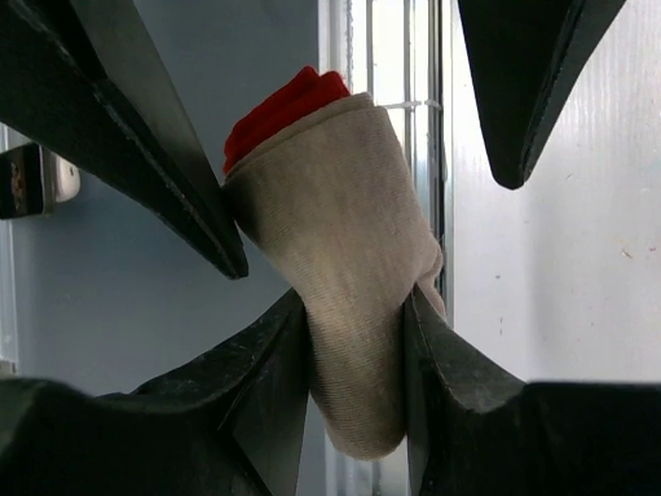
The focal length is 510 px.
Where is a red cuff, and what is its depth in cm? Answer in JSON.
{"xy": [307, 92], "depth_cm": 11.9}
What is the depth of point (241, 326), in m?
0.436
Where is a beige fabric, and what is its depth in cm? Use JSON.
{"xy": [321, 196], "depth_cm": 11.5}
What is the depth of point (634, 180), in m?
0.303
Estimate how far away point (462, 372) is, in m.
0.083
